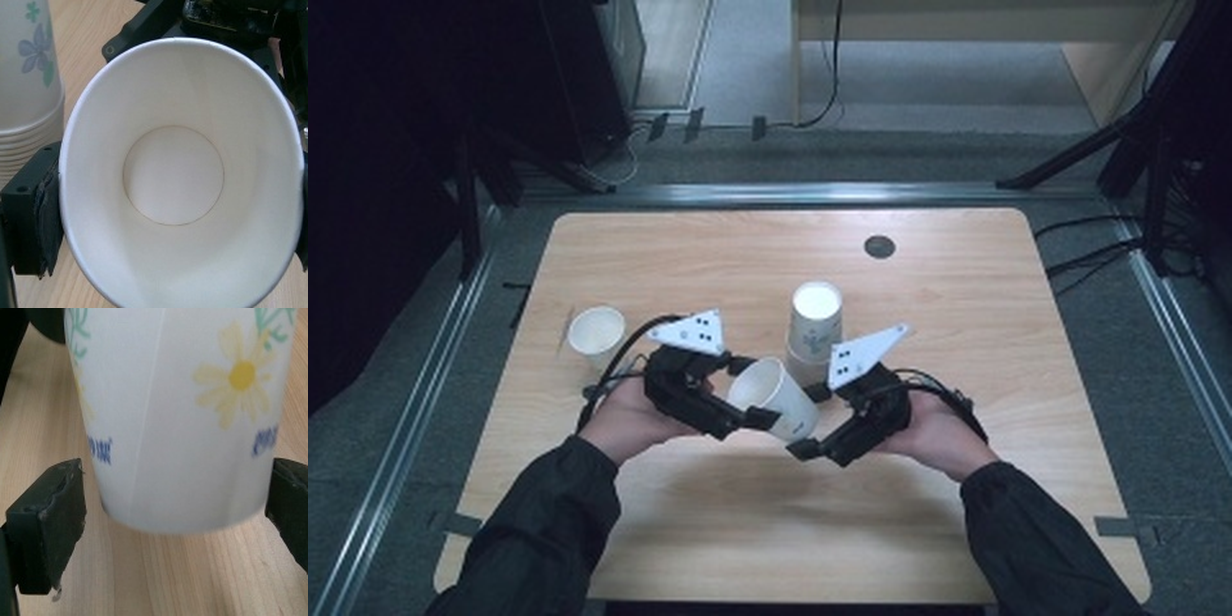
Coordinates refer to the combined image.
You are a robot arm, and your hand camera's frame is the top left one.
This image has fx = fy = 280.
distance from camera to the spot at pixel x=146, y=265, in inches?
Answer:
4
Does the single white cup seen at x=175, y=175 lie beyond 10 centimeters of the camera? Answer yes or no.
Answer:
Yes.
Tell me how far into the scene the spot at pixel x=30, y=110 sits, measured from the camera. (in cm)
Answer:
15
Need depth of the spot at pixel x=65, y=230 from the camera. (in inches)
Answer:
3
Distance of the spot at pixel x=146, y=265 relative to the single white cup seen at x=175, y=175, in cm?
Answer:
5
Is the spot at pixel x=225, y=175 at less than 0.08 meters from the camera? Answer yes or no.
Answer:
No.
